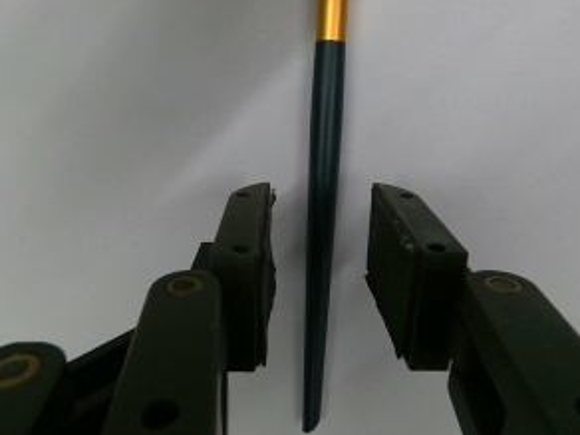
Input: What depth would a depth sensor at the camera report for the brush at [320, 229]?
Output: The distance between the lens and the brush at [320, 229] is 4.4in.
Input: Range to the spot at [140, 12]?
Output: The camera depth at the spot at [140, 12] is 4.3in.
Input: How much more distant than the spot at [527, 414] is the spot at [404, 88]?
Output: Relative to the camera, the spot at [404, 88] is deeper than the spot at [527, 414] by 2.3in.
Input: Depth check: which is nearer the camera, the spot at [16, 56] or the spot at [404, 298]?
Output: Between the spot at [16, 56] and the spot at [404, 298], the one more in the foreground is the spot at [404, 298].
